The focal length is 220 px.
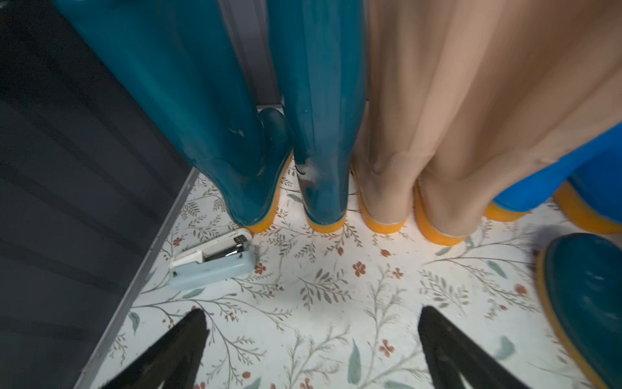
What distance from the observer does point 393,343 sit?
0.223 m

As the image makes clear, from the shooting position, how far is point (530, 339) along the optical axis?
0.213 metres

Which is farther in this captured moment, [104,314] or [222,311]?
[104,314]

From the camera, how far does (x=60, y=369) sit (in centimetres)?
24.9

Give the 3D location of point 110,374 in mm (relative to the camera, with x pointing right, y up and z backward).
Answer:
(-216, -183, -234)

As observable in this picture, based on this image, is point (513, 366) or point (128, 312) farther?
point (128, 312)

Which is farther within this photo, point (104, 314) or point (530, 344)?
point (104, 314)

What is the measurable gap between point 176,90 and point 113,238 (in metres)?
0.287

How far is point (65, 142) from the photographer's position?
25.3 cm

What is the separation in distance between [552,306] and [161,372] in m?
0.328

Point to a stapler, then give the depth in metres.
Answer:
(210,261), 0.266 metres

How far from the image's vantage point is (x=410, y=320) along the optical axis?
233 millimetres

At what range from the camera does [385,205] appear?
243mm

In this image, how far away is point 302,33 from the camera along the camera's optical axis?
0.323ft

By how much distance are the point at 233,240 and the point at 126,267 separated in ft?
0.596

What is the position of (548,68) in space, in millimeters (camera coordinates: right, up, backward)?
(146, 72, -133)

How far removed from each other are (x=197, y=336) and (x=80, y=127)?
327 mm

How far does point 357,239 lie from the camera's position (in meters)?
0.292
